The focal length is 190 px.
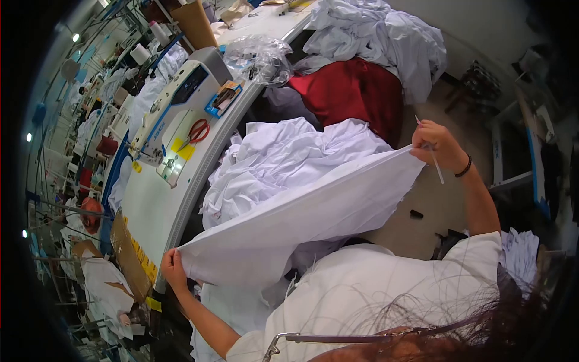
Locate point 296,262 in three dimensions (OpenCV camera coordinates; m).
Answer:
(-0.022, 0.308, 0.637)

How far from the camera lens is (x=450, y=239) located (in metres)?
0.944

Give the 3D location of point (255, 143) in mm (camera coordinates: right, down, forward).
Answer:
(-169, -128, 640)

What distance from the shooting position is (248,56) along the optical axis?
0.749m

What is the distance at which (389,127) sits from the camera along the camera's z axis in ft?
2.882

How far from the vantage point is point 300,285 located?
1.188 feet

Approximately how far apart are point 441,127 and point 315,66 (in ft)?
2.821

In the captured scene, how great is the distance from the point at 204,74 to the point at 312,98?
52.5 cm

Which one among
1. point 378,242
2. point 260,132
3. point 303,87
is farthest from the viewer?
point 378,242

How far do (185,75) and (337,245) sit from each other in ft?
2.858

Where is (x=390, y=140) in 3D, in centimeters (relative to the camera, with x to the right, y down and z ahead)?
(49.7, -22.4, 95.7)

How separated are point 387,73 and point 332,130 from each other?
15.56 inches

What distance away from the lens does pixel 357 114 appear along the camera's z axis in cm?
80.0

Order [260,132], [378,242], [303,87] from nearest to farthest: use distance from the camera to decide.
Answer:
[260,132], [303,87], [378,242]

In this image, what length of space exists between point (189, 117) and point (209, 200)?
0.416m

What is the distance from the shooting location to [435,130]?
23.3 centimetres

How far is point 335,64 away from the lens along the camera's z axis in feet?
2.695

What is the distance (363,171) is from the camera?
0.994ft

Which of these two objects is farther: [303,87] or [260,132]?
[303,87]

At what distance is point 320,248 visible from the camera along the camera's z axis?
66.5 cm

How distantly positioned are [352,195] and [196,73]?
67.0 centimetres

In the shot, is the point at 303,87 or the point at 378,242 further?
the point at 378,242
